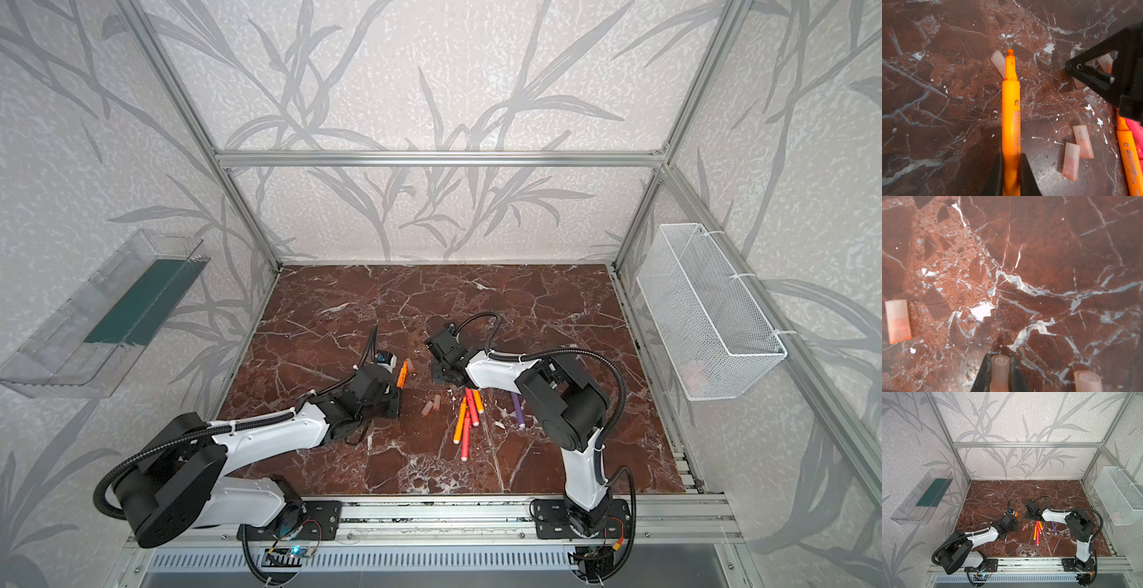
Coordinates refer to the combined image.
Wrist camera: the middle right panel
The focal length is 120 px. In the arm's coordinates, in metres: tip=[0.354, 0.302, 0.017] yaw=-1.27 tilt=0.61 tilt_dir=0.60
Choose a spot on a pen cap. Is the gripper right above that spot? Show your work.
Pen cap: at (999, 375)
Where the gripper would land: (997, 358)
Offset right in the image ≈ 0.003 m
Offset up in the image ≈ -0.011 m
Image right, in the arm's axes = (cos(yaw), sin(yaw)) = (cos(-1.27), sin(-1.27)) = (0.296, -0.955)
Image up, in the arm's axes = (-sin(yaw), cos(yaw)) = (0.955, 0.296)
Move = offset right · image right + offset up · image up = 0.003 · (0.296, -0.955) + (-0.011) · (0.955, 0.296) = (-0.010, -0.006) m
Goal = tip + move = (0.354, 0.302) + (-0.010, -0.006) = (0.344, 0.296) m
Distance to move = √((-0.010)² + (-0.006)²) = 0.012 m
Lined up (within 0.02 m)? 0.012 < 0.02, so yes
